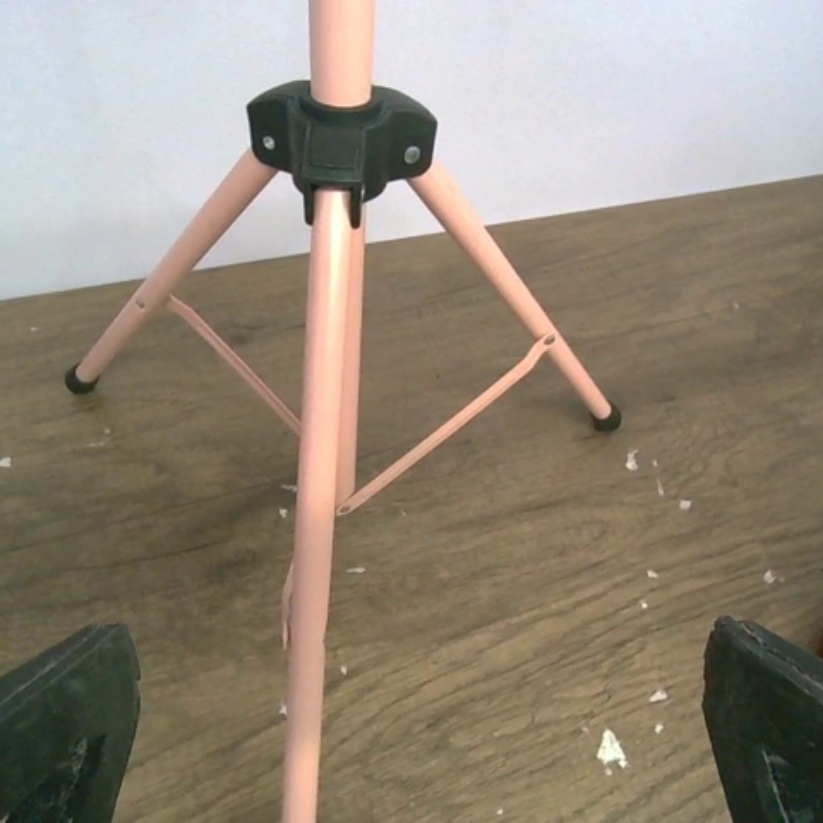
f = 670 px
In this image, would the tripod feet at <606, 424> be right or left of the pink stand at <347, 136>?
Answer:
Right.
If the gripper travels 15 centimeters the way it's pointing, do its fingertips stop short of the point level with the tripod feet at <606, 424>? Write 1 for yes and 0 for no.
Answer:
1
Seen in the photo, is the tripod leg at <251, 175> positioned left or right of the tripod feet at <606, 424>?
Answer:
Left.
